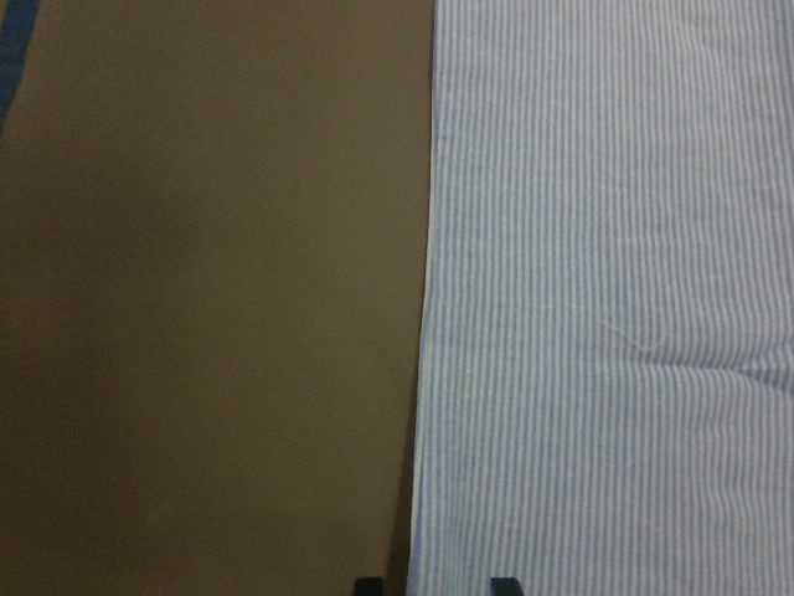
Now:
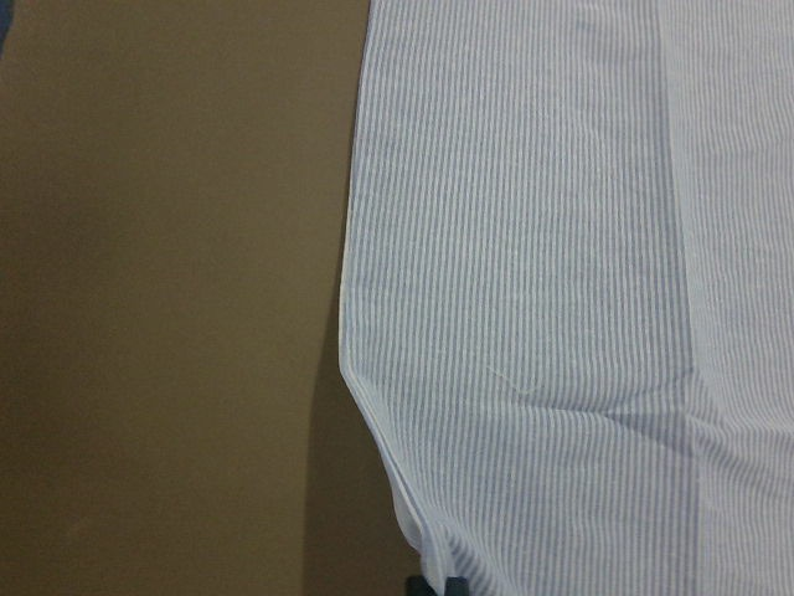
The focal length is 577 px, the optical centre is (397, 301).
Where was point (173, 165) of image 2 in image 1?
[237, 113]
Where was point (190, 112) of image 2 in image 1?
[251, 53]
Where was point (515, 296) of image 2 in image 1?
[628, 240]
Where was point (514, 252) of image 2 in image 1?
[623, 191]
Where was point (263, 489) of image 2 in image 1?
[360, 466]
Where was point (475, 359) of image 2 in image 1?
[587, 314]
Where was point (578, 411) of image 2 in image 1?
[708, 368]
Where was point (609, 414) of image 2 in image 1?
[744, 370]
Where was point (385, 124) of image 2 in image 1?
[467, 53]
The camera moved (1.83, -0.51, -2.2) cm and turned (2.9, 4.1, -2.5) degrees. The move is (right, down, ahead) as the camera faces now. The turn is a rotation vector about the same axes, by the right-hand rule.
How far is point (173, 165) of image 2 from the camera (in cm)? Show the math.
Match in image 1: (237, 113)
Lens distortion: small
Without the rotation = (237, 113) rotated by (-2.9, -4.1, 2.5) degrees = (202, 133)
Parallax in y = 133 - 165 = -32 px
Pixels from centre = 133 - 301 = -168 px
Depth = (focal length * move down - pixels from centre * move ahead) / parallax = (577 * (-0.51) - (-168) * (-2.2)) / (-32) = (-294.27 - 369.6) / (-32) = -663.87 / (-32) = 20.7 cm
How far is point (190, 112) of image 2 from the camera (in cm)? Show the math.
Match in image 1: (251, 53)
Lens distortion: small
Without the rotation = (251, 53) rotated by (-2.9, -4.1, 2.5) degrees = (220, 75)
Parallax in y = 75 - 112 = -37 px
Pixels from centre = 75 - 301 = -226 px
Depth = (focal length * move down - pixels from centre * move ahead) / parallax = (577 * (-0.51) - (-226) * (-2.2)) / (-37) = (-294.27 - 497.2) / (-37) = -791.47 / (-37) = 21.4 cm
